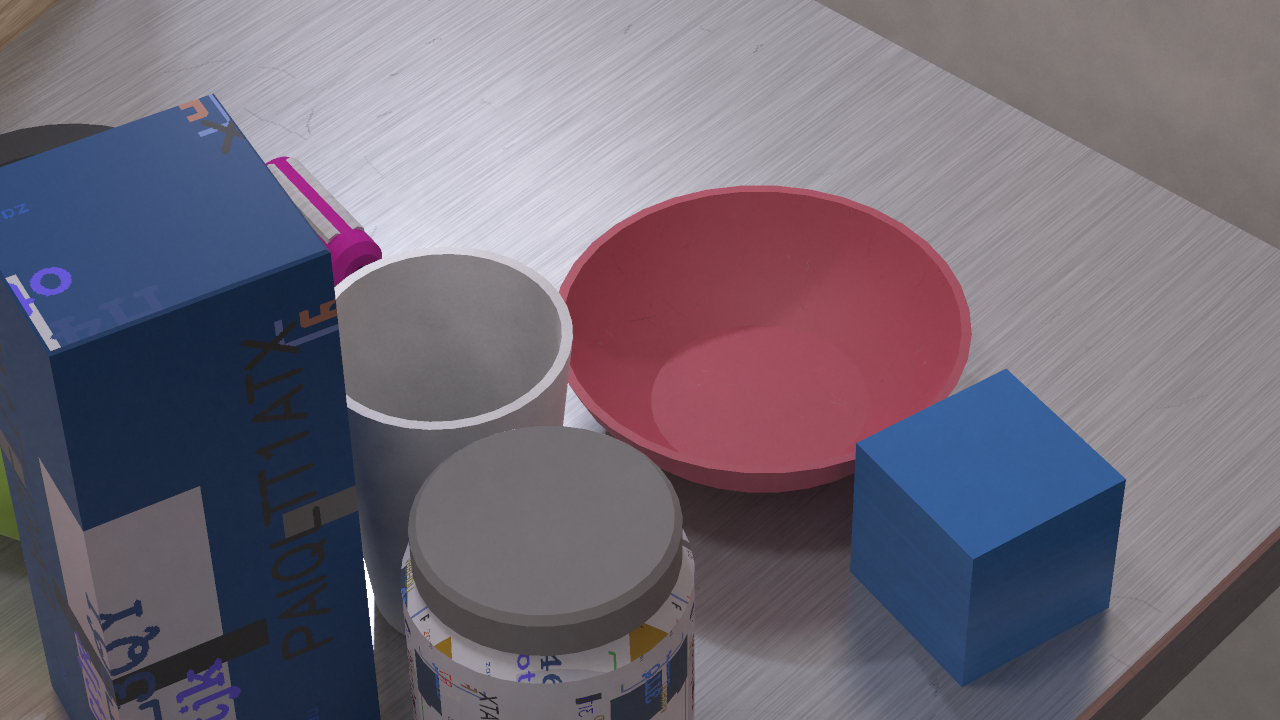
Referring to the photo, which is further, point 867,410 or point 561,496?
point 867,410

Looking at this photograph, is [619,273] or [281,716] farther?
[619,273]

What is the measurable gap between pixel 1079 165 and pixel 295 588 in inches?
14.13

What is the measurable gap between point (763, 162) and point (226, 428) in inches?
13.21

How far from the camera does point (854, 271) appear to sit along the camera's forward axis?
100.7 cm

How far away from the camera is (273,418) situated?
0.790 meters

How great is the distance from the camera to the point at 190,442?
781mm

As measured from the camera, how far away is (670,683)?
82.6 centimetres

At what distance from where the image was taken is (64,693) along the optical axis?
2.948 ft

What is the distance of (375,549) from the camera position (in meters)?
0.902

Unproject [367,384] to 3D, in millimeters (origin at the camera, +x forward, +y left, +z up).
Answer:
(909, 77, -7)

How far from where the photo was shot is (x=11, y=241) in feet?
2.520

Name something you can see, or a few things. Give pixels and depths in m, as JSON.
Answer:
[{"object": "jar", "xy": [549, 583], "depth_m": 0.797}]

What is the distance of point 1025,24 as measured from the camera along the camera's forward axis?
124.8 centimetres

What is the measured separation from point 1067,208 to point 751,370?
0.435ft

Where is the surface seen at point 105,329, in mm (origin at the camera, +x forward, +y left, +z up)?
(746, 124, 7)

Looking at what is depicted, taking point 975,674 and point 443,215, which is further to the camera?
point 443,215

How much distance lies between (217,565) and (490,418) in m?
0.085
